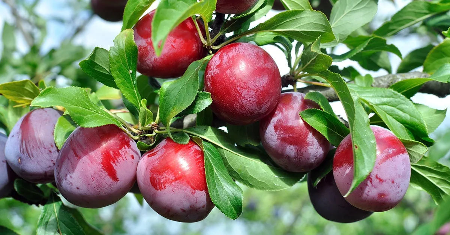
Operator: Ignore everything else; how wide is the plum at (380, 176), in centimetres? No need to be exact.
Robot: 5 centimetres.
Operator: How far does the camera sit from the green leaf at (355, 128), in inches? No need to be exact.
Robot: 13 inches.
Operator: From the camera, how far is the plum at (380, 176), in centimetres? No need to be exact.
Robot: 35 centimetres.
